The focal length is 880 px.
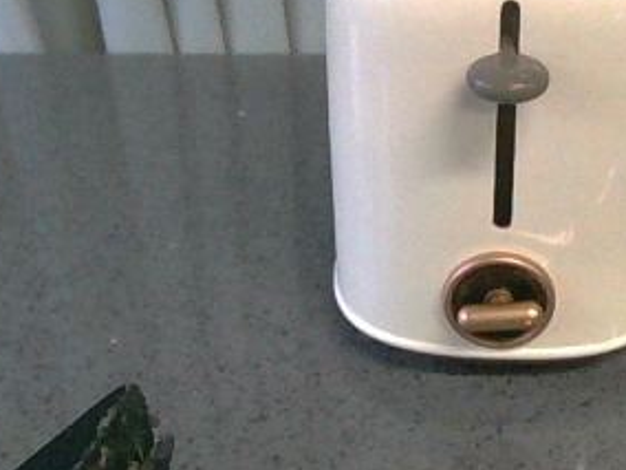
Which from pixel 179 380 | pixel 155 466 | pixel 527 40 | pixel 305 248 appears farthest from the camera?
pixel 305 248

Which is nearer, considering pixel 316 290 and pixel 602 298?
pixel 602 298

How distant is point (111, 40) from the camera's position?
2.238 feet

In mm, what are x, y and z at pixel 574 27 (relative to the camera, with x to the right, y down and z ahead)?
(79, -63, 258)

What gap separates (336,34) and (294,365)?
0.133 metres

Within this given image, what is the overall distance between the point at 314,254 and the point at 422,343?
0.110 meters

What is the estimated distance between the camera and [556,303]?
0.305m

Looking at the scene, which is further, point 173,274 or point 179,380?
point 173,274

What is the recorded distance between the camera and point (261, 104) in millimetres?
577

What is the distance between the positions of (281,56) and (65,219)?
24.1 cm

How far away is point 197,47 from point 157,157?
17.3cm

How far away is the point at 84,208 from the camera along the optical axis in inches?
18.79

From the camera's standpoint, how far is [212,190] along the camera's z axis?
48.5 centimetres

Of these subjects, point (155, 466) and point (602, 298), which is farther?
point (602, 298)

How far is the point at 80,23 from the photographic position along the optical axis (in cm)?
69.7

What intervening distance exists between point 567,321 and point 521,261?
0.105ft

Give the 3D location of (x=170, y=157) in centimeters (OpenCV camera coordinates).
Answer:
(-8.1, -4.5, 52.3)

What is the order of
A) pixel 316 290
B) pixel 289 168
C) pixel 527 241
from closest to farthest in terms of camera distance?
pixel 527 241 → pixel 316 290 → pixel 289 168

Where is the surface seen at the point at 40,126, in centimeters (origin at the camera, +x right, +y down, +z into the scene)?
(-16.7, -6.8, 57.0)

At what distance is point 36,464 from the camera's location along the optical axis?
0.287 ft

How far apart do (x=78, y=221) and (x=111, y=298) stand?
0.078 metres

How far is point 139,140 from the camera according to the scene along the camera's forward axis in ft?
1.792

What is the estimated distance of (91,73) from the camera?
2.103ft
